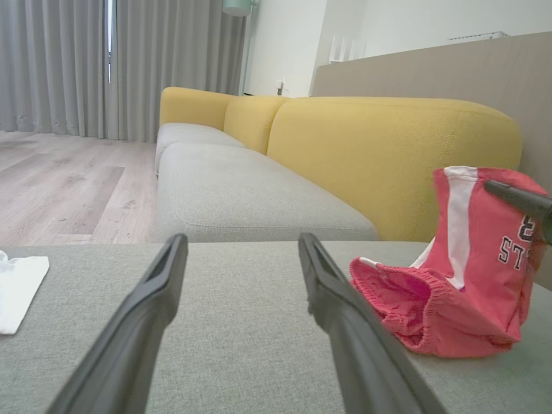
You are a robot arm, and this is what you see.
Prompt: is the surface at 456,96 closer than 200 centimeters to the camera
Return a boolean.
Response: true

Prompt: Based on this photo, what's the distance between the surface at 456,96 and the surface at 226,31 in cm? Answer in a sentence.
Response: The surface at 456,96 and the surface at 226,31 sit about 308.0 centimeters from each other.

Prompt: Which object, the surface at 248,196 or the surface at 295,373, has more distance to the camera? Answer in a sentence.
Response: In this photo, of the surface at 248,196 and the surface at 295,373, the more distant one is the surface at 248,196.

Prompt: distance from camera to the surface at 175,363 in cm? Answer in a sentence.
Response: The depth at the surface at 175,363 is 20.4 centimeters.

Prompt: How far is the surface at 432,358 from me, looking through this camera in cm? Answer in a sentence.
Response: The surface at 432,358 sits 26.9 centimeters from the camera.

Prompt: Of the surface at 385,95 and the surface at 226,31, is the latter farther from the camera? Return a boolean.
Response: true

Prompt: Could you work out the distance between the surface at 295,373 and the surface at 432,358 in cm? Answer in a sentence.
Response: The segment joining the surface at 295,373 and the surface at 432,358 has a length of 13.9 centimeters.

